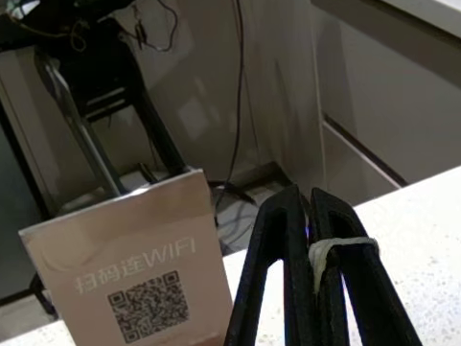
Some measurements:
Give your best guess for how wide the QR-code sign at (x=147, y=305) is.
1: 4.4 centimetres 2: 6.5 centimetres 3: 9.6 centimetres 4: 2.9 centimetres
1
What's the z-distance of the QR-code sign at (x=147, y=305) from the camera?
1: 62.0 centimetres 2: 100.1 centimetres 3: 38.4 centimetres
3
